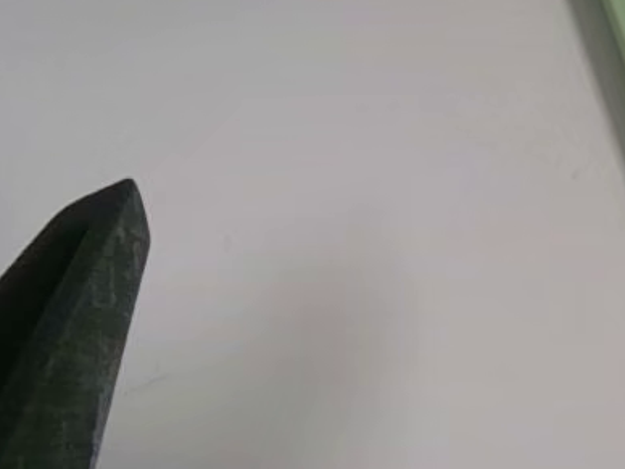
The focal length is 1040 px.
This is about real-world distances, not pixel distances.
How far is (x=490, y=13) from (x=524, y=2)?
10mm

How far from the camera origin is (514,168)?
11.12 inches

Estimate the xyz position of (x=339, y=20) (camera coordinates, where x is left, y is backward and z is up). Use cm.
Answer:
(-0.9, -30.2, 6.2)

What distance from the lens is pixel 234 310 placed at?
28.2 cm

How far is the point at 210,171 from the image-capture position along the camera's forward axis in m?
0.294

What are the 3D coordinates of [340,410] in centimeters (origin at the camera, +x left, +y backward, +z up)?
(-0.8, -27.1, -4.6)

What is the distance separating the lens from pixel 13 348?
9.6cm

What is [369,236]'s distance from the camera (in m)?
0.283

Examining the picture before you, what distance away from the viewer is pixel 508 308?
0.272 metres

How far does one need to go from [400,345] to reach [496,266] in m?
0.033

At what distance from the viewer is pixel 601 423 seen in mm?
261

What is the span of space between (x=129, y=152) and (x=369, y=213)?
0.070 meters

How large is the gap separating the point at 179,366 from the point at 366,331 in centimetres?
5.0

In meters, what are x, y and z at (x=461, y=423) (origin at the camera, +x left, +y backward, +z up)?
(-0.039, -0.266, -0.049)

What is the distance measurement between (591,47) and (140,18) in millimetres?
130

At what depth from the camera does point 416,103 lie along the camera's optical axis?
0.957 feet

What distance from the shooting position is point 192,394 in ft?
0.910

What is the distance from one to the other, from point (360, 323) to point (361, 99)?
0.210 ft
